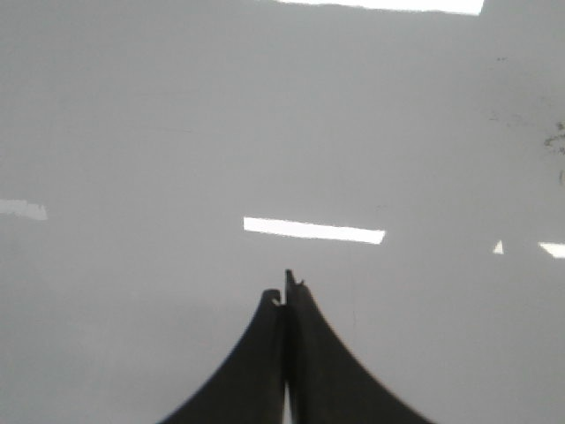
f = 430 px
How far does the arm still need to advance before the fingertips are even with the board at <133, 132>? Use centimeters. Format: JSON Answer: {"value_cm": 28.2}
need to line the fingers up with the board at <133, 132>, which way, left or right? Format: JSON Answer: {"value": "left"}
